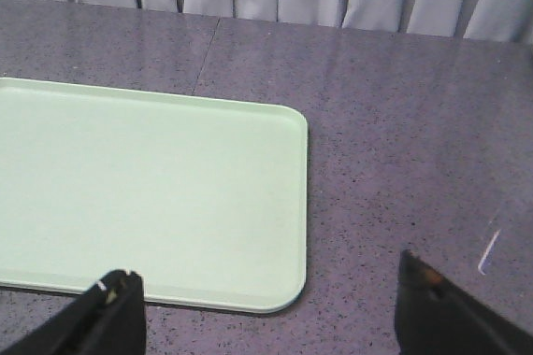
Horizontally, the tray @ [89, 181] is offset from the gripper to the left.
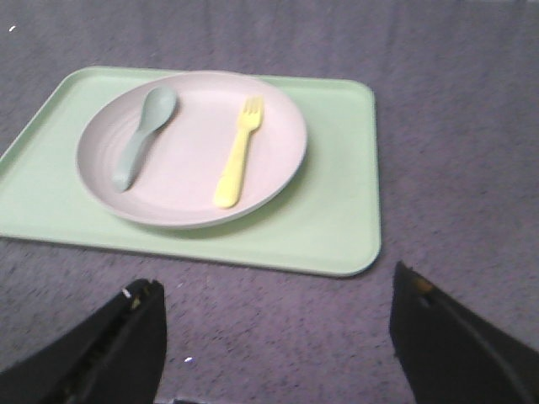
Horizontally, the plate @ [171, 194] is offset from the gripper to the left.
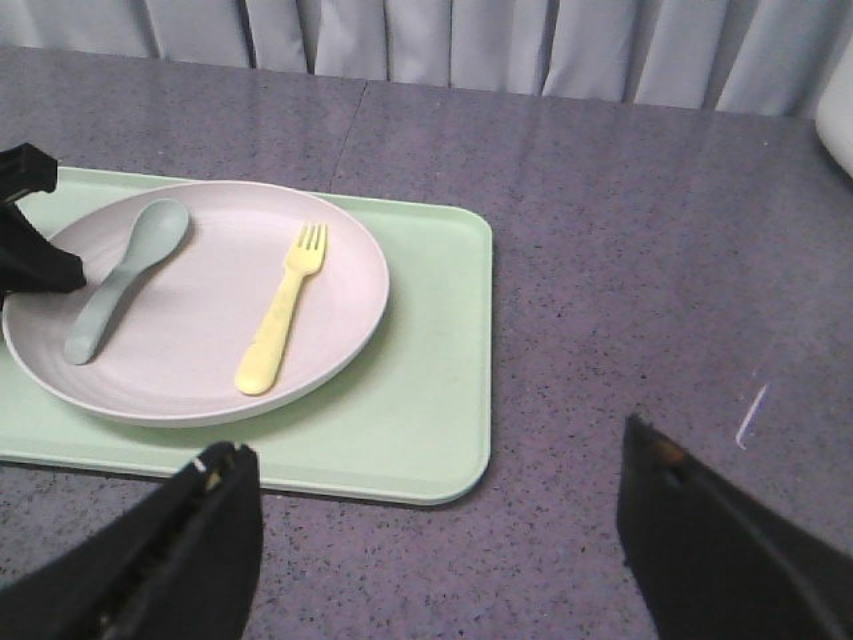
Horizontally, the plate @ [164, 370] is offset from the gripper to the left.
